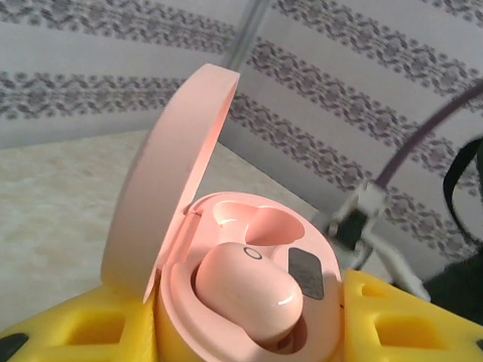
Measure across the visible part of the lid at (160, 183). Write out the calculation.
Real span ≈ 4.7 cm
Edges: (115, 283), (215, 66)
Apparent span = √((215 - 115)² + (283 - 66)²) = 239 px
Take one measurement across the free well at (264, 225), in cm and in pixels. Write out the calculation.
Real span ≈ 2.4 cm
Edges: (216, 219), (303, 231)
Apparent span = √((303 - 216)² + (231 - 219)²) = 88 px
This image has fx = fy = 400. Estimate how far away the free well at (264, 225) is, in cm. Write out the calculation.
Depth = focal length × real span / apparent span = 400 × 2.4 / 88 = 10.9 cm
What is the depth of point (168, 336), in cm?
7.0
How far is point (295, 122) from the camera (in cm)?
88.4
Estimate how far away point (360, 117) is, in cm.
81.8
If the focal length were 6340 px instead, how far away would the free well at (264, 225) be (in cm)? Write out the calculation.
Depth = focal length × real span / apparent span = 6340 × 2.4 / 88 = 172.9 cm
